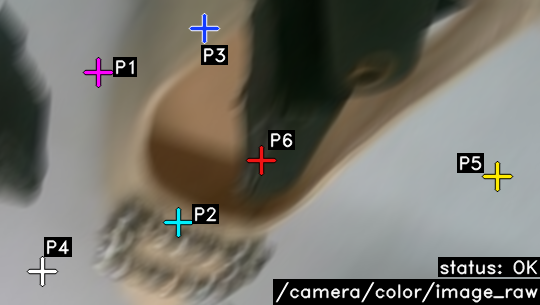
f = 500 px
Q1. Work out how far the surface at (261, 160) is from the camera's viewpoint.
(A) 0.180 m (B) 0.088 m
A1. B

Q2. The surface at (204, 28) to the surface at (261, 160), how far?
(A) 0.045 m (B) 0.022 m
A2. A

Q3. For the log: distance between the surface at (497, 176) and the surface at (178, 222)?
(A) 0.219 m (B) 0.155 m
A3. B

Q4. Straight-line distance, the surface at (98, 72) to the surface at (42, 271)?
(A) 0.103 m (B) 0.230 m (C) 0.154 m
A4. A

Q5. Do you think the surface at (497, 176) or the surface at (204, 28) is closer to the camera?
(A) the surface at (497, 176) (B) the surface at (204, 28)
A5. B

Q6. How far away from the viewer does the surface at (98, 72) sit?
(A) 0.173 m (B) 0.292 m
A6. A

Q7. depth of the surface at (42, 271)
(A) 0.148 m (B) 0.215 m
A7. B

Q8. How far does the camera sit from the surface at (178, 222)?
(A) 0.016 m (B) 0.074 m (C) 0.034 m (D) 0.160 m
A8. D

